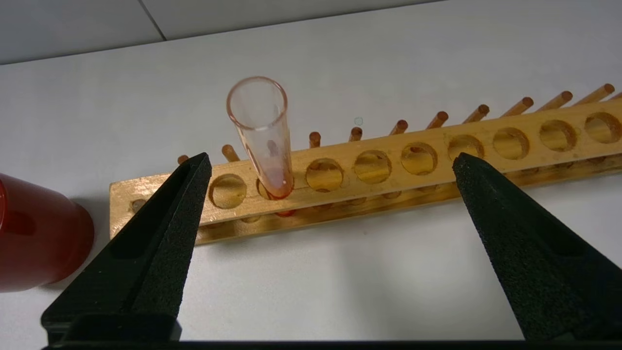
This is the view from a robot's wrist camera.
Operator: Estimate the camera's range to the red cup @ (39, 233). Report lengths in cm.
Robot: 21.3 cm or so.
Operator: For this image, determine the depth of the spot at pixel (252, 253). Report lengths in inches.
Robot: Depth: 10.5 in.
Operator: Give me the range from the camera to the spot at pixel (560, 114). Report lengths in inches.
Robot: Looks like 8.0 in.
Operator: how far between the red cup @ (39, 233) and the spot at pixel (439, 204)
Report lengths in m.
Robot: ~0.307 m
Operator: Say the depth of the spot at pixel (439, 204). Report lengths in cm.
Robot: Around 27.6 cm.
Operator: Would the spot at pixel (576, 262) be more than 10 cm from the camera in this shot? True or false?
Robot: false
